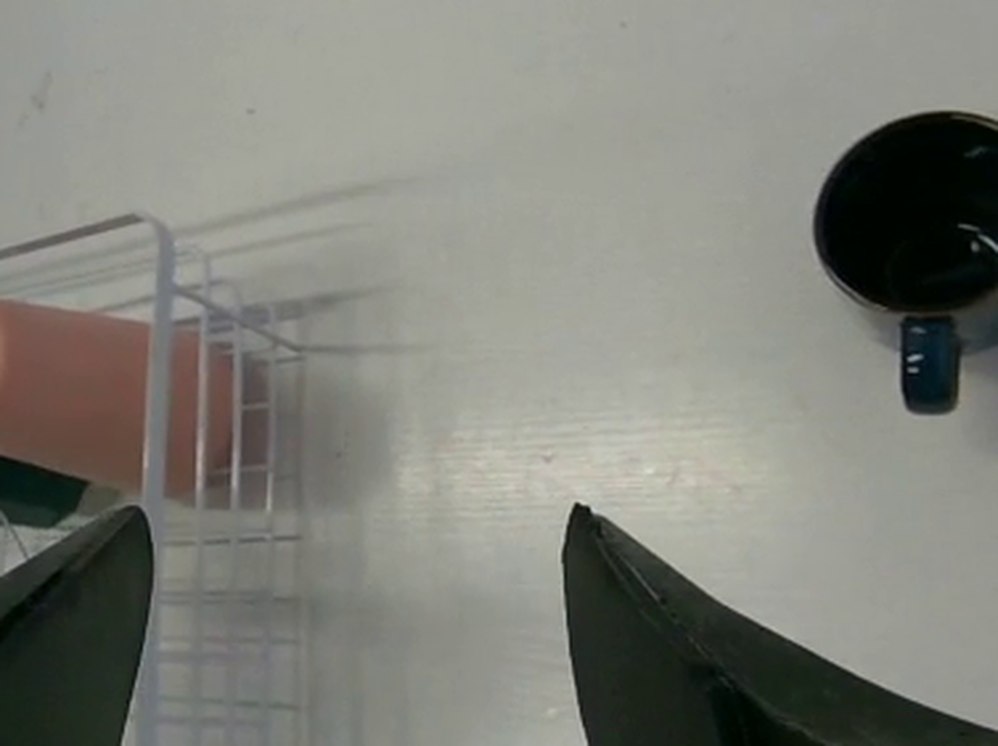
[request] depth of the tumbler located at (51, 384)
(in centimetres) Round it.
[reply] 43 cm.
[request] left or right of the jaws: the rack located at (223, 654)
[reply] Left.
[request] how much distance between gripper fingers and the navy mug located at (933, 226)
(in centimetres) Round it.
[reply] 30 cm.
[request] If the gripper were to line up with the tumbler located at (51, 384), would it shift left or right?
[reply] Left.
[request] How far in front of the tool tip does the rack located at (223, 654) sit along the gripper's pointing direction, ignoring sideways offset, in centimetres? Round it.
[reply] 16 cm.
